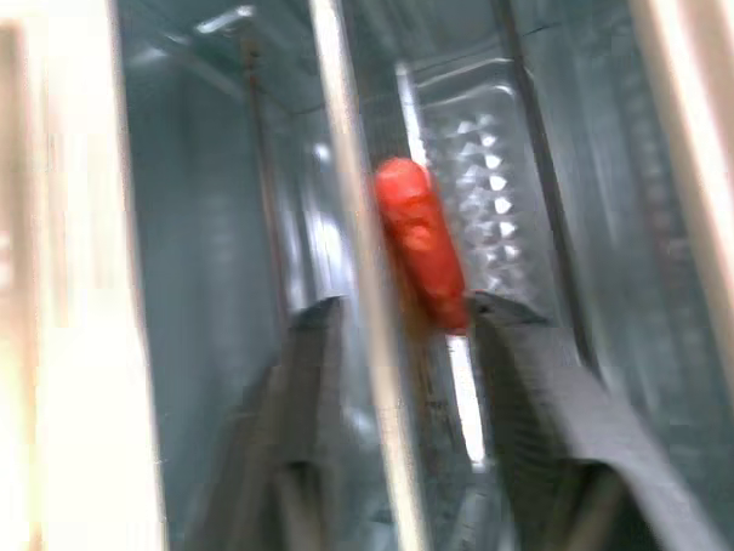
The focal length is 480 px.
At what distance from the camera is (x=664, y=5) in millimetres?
92

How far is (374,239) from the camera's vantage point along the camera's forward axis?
0.382ft

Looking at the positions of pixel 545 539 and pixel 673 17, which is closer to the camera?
pixel 545 539

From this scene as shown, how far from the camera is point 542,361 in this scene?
0.231 ft

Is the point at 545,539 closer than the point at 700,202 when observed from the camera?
Yes

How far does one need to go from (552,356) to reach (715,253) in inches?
1.67

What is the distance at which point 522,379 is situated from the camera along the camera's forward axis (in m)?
0.069

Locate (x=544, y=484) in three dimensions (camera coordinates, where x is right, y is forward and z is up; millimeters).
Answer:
(23, 64, -28)

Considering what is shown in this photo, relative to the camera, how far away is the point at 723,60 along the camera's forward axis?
0.286ft

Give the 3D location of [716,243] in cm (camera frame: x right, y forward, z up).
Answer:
(6.3, 8.8, 0.6)

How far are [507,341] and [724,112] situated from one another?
0.196ft

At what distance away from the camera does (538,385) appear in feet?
0.220

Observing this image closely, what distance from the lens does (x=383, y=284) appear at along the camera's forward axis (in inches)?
4.53

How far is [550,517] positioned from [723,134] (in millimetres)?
75

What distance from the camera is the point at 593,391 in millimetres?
66

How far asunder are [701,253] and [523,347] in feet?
0.145

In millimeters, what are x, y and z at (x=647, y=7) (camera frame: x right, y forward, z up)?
(55, 94, 53)

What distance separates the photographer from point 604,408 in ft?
0.208
